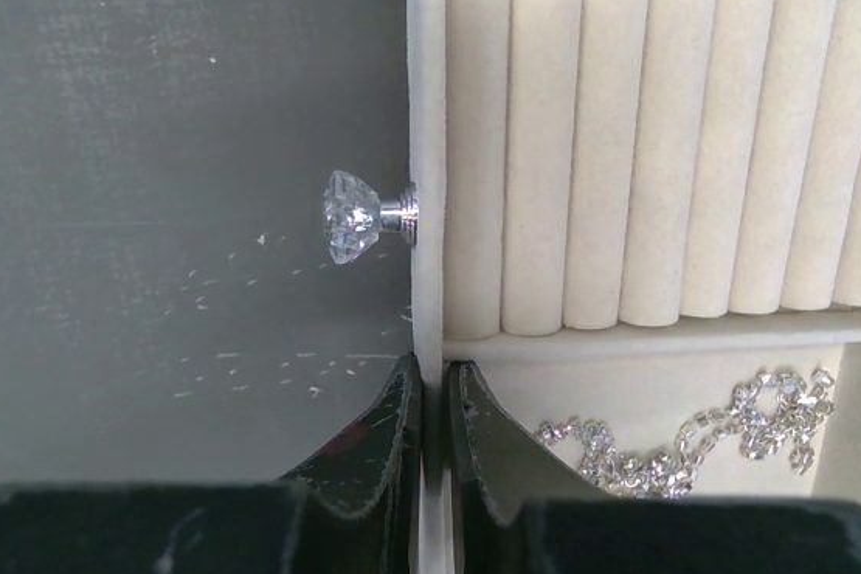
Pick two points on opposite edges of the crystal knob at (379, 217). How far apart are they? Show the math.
Physical size ≈ 2.0 cm
Edges: (325, 217), (416, 217)
Size in pixels = 416 - 325 = 91 px
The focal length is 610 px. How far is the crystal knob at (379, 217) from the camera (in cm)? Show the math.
Distance from the camera = focal length × physical size / size in pixels = 610 × 2.0 / 91 = 13.4 cm
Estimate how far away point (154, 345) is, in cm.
19.4
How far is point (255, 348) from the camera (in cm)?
20.4
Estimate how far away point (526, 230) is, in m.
0.178
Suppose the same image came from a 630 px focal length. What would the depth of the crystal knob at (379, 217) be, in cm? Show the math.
Distance from the camera = focal length × physical size / size in pixels = 630 × 2.0 / 91 = 13.8 cm
